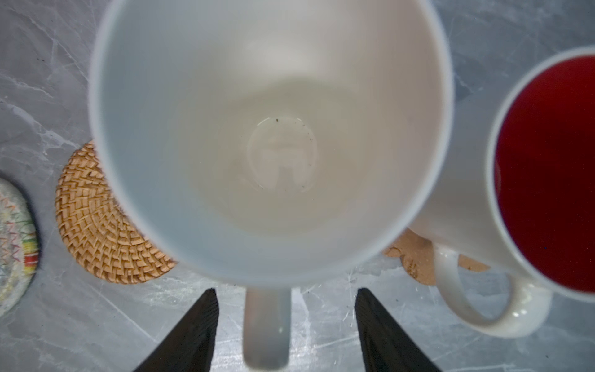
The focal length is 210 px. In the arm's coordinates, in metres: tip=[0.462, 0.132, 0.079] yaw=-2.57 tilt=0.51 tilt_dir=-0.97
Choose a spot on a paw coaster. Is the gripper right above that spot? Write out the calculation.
Paw coaster: at (415, 260)
Going straight down, the gripper lands at: (289, 254)
Error right in the image ≈ 0.093 m
Error up in the image ≈ -0.004 m
Image right, in the arm's axes = (cos(yaw), sin(yaw)) = (cos(-2.57), sin(-2.57)) = (-0.841, -0.541)
Image up, in the arm's axes = (-sin(yaw), cos(yaw)) = (0.541, -0.841)
Move = error right · image right + error up · image up = 0.093 · (-0.841, -0.541) + (-0.004) · (0.541, -0.841) = (-0.080, -0.047) m
Goal = tip + move = (0.462, 0.132) + (-0.080, -0.047) = (0.382, 0.085) m
Distance to move = √((-0.080)² + (-0.047)²) = 0.093 m
Lined up (within 0.02 m)? 0.093 ≥ 0.02, so no
